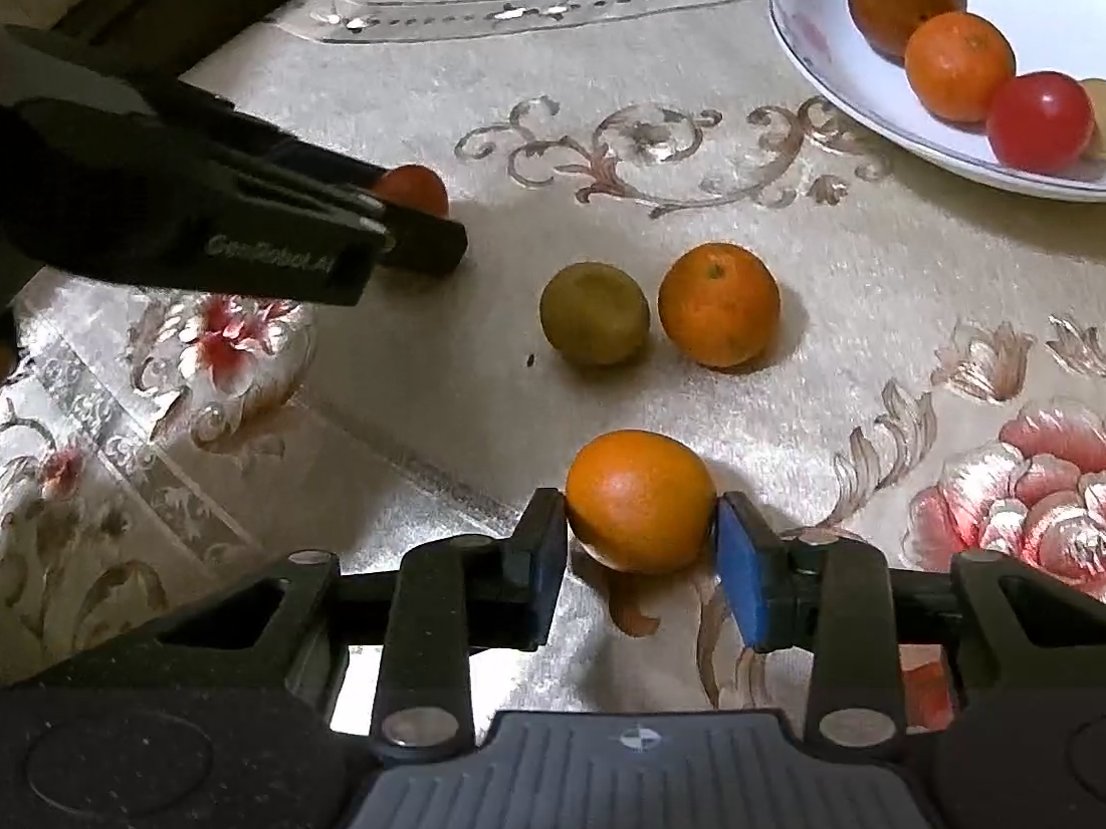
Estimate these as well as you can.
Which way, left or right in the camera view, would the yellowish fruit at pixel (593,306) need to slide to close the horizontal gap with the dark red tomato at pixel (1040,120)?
right
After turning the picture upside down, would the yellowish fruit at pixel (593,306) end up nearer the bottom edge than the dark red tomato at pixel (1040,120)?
no
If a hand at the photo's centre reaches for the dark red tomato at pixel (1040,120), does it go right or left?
right
